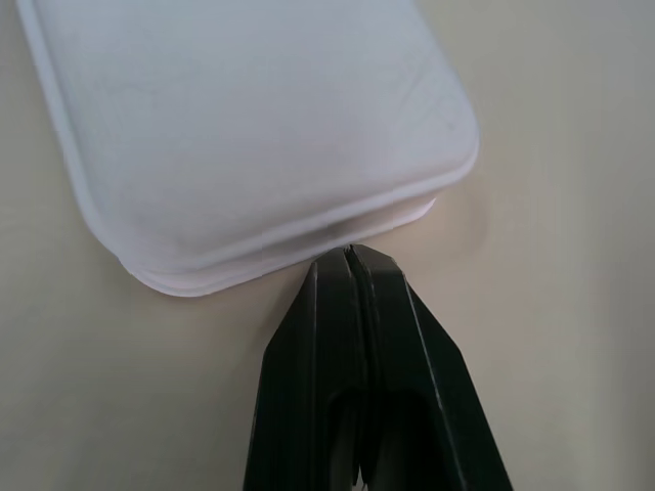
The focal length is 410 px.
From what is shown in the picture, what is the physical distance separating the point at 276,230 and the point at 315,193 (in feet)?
0.04

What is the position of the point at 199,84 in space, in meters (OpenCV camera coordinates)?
(-0.027, -0.035, 0.087)

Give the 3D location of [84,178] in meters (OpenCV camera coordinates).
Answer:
(-0.048, -0.013, 0.080)

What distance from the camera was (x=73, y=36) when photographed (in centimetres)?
8.7

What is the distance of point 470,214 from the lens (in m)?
0.11

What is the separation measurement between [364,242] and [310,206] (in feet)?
0.06

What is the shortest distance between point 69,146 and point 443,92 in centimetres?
8.6

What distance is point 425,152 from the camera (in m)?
0.09

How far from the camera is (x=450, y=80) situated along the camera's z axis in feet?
0.33

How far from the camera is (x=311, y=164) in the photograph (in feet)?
0.28

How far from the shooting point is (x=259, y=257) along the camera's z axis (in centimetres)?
8.4

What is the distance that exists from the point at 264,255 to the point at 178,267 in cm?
1.7

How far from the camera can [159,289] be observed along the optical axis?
0.09 m

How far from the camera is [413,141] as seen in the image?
9.3cm

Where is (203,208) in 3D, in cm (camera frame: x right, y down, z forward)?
(-2.3, -0.7, 7.8)

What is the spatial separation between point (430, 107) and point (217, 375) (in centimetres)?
7.8

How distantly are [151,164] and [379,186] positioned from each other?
0.05 m

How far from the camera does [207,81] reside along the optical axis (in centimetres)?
8.7
